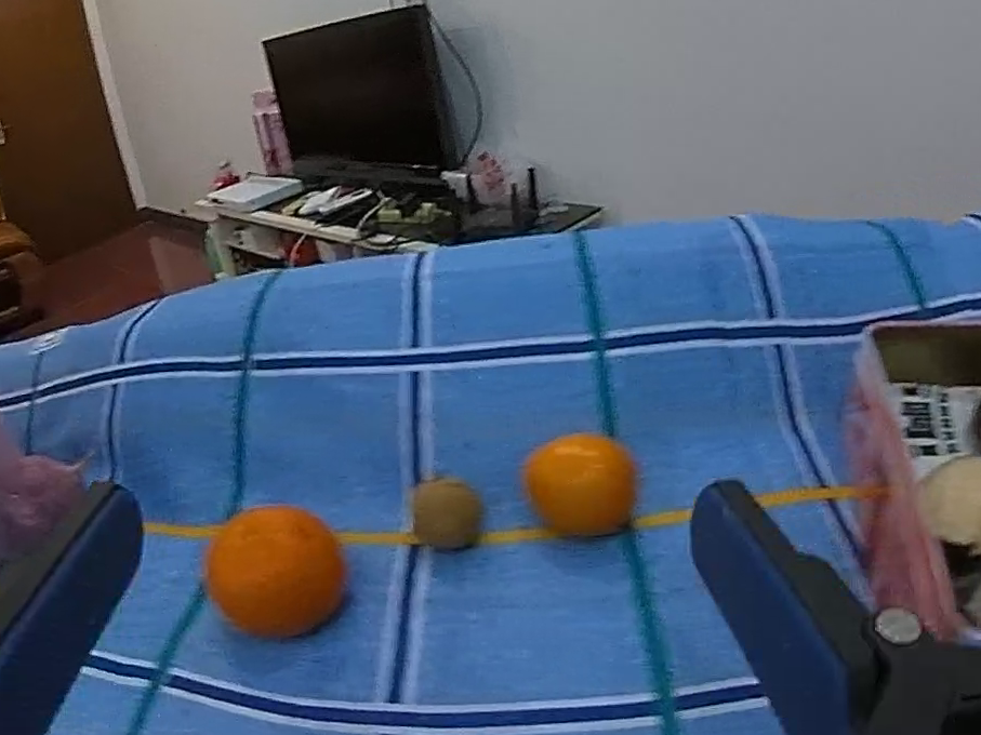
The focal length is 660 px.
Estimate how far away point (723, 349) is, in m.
0.256
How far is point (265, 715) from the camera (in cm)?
16.9
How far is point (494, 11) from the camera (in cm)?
155.7
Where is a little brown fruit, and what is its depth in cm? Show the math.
Pixel: (446, 511)
Edge pixels: (444, 476), (450, 552)
Apparent size = sqrt((450 - 444)^2 + (552 - 476)^2) = 76 px
True size: about 2.8 cm
Distance from the camera = focal length * true size / apparent size = 660 * 2.8 / 76 = 24.3 cm
